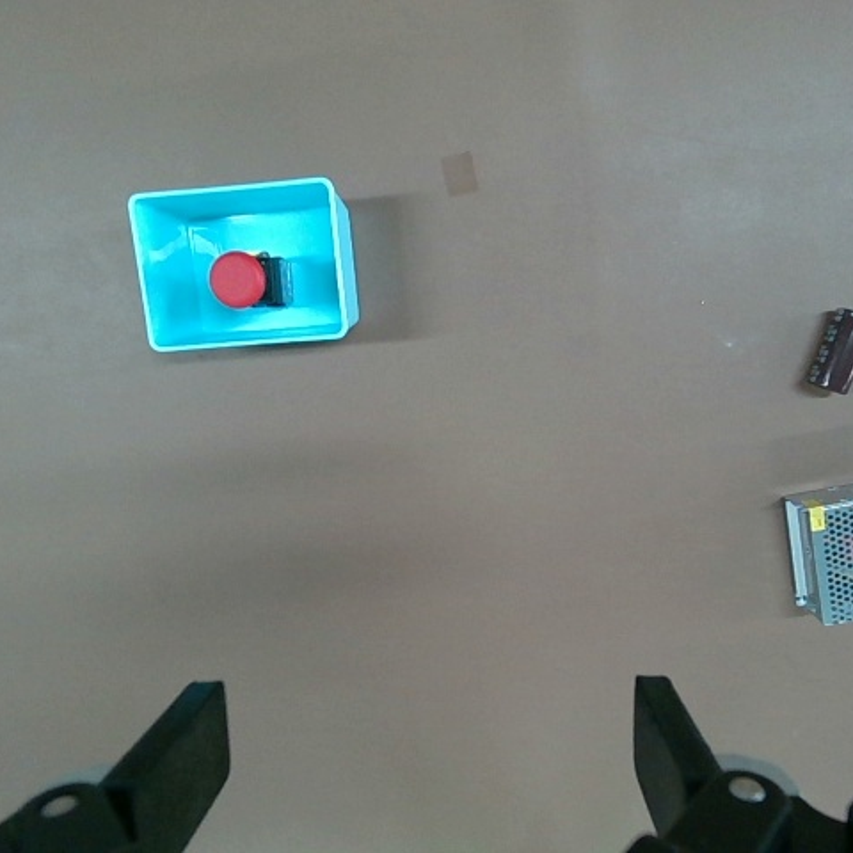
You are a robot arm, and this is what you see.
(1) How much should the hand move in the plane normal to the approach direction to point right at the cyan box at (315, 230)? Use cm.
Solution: 11.7 cm left; 18.7 cm up
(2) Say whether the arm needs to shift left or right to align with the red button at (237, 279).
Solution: Left
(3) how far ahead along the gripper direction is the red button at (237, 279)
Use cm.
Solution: Roughly 31.3 cm
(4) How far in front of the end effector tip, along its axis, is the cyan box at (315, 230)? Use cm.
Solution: Roughly 38.6 cm
